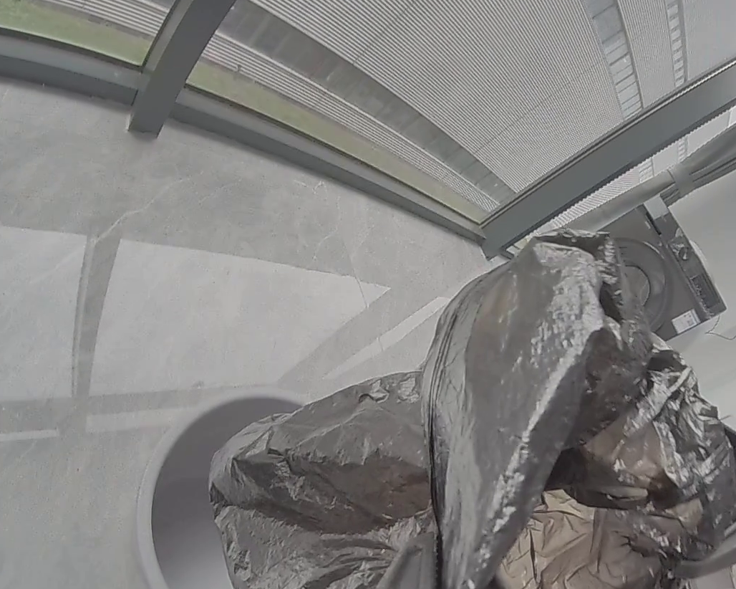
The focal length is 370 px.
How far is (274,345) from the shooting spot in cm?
63.0

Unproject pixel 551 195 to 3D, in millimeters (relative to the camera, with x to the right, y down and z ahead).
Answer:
(721, -417, 1366)

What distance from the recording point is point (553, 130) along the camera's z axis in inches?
45.64

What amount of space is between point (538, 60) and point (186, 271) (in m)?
1.024

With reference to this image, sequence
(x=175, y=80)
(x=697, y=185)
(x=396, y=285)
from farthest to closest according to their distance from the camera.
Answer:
1. (x=697, y=185)
2. (x=396, y=285)
3. (x=175, y=80)

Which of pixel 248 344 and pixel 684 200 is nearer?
pixel 248 344

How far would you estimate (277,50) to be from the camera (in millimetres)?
735

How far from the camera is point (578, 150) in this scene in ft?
4.155

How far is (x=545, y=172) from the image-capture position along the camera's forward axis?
1349 mm

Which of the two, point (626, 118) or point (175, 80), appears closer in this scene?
point (175, 80)

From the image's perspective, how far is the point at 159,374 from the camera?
48.1 centimetres

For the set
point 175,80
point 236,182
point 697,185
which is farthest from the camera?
point 697,185

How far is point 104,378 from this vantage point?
0.430 meters

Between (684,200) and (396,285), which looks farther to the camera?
(684,200)

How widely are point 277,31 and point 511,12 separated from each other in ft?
1.794

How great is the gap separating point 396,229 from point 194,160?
60.1cm

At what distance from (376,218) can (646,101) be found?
3.670 feet

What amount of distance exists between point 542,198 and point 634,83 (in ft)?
1.850

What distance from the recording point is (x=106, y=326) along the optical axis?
18.24 inches

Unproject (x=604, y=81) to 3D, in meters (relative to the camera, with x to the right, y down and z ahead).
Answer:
(0.735, -0.732, 0.989)

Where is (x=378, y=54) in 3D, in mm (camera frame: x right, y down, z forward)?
(6, -563, 807)

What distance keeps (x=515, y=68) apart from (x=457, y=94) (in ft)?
0.596

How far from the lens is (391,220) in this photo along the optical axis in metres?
1.142
